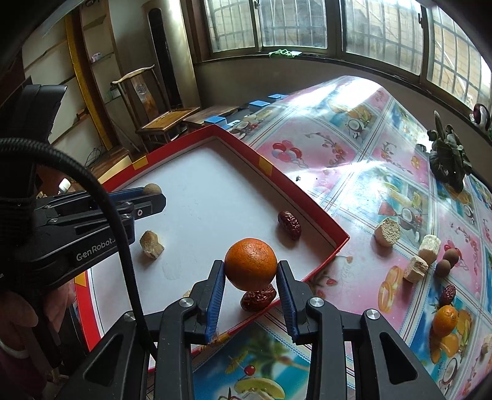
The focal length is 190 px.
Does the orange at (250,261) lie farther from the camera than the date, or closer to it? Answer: closer
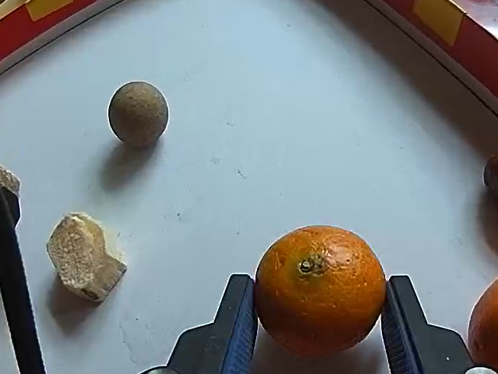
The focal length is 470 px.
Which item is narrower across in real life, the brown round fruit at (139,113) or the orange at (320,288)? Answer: the brown round fruit
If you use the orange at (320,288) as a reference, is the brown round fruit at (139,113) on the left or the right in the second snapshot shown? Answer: left
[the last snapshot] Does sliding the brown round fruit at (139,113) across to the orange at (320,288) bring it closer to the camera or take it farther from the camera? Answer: closer
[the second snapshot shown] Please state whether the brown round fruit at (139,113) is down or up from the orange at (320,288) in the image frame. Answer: up
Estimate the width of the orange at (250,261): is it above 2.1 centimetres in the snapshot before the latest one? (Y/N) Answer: Y
